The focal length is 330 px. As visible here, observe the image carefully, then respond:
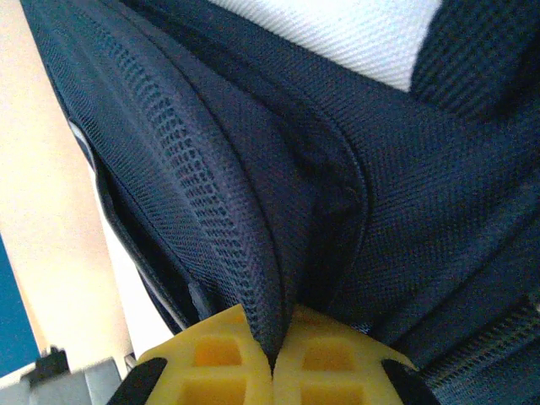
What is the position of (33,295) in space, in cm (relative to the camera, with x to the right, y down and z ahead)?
(-38.6, 15.3, 53.8)

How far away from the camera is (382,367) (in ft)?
0.199

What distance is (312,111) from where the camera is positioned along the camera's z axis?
3.24 inches

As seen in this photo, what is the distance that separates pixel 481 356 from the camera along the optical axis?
2.94 inches

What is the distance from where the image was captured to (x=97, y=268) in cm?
60.1

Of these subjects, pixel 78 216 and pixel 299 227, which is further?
pixel 78 216

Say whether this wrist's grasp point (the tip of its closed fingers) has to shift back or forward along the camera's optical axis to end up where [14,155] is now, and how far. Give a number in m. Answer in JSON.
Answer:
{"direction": "forward", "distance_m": 0.409}

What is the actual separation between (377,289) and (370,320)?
0.011 meters

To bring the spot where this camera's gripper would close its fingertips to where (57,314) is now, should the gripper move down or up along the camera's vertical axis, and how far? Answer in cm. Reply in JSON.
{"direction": "down", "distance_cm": 15.9}

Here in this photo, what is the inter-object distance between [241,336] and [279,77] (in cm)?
6.4

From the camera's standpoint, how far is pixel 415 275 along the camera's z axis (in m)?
0.079

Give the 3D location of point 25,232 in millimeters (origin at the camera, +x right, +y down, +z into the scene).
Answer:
(-386, 48, 522)

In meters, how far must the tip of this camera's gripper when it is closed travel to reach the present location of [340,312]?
0.019

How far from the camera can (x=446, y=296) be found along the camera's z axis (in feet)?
0.247

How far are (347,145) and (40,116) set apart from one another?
59.5 centimetres

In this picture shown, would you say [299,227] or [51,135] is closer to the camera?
[299,227]

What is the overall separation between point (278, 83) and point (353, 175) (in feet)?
0.102

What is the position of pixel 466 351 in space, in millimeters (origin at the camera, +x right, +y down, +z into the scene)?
(46, 35, 77)

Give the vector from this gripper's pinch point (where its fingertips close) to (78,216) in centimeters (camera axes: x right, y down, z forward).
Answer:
(-33.0, -1.0, 47.6)

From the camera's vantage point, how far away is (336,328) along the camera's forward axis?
2.96 inches

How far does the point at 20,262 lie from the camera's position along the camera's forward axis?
20.56 inches

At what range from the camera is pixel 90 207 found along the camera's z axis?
1.907ft

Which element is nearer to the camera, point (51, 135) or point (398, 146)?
point (398, 146)

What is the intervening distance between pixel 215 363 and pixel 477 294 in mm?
59

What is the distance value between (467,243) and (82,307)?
66.7 cm
